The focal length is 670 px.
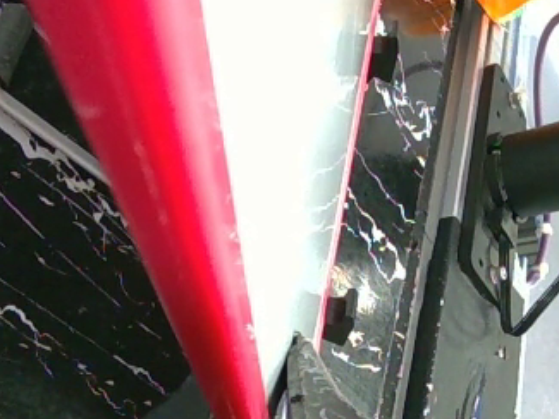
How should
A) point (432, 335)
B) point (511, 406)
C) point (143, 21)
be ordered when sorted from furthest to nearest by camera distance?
point (511, 406), point (432, 335), point (143, 21)

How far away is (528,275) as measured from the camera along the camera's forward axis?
53.2cm

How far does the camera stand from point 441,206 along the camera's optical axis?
17.13 inches

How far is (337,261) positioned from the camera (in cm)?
33.0

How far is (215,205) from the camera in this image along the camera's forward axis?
0.058m

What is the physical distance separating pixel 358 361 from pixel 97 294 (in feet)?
0.516

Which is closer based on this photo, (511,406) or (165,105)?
(165,105)

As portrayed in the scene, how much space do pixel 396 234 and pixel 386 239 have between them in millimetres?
13

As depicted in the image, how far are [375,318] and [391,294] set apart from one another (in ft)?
0.074

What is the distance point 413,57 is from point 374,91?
6.8 centimetres

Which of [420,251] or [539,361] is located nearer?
[420,251]

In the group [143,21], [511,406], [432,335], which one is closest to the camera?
[143,21]

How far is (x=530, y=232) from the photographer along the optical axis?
51.8cm

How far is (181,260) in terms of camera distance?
2.35 inches

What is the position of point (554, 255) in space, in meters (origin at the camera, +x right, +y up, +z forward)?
(0.247, -0.042, 0.603)

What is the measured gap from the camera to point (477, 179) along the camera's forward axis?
45.7 centimetres

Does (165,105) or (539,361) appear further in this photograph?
(539,361)

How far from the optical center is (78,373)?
20.2cm

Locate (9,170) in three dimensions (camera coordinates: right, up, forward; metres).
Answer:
(-0.080, 0.011, 0.199)

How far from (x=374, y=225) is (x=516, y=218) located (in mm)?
182

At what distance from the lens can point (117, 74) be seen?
1.79 inches

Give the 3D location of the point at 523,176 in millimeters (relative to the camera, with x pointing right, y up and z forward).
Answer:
(171, 23, 474)

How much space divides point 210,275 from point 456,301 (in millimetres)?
371
